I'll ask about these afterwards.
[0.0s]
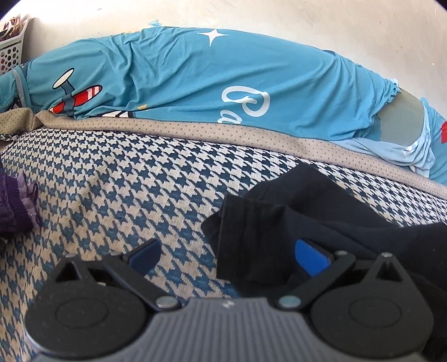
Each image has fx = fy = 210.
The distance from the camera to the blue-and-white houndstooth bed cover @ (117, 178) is 23.3 centimetres.
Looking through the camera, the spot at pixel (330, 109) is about 29.5 centimetres away.
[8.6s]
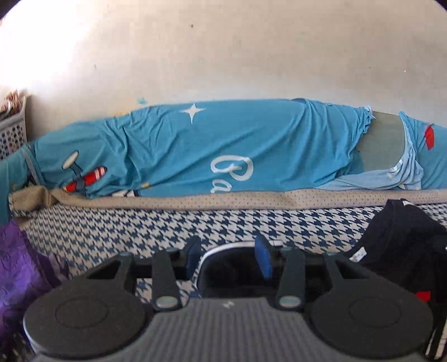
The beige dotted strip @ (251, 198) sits 35.8 centimetres from the camera.
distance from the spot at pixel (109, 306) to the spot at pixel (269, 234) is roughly 27.2 centimetres
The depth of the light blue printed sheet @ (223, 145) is 36.2 centimetres.
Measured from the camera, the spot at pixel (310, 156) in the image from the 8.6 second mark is 35.1 centimetres away.
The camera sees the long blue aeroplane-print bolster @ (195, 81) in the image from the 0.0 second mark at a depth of 29.9 centimetres.
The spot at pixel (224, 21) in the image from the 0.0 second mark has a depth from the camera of 30.0 centimetres.
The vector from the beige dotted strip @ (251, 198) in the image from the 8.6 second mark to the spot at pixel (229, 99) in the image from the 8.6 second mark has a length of 21.6 centimetres.
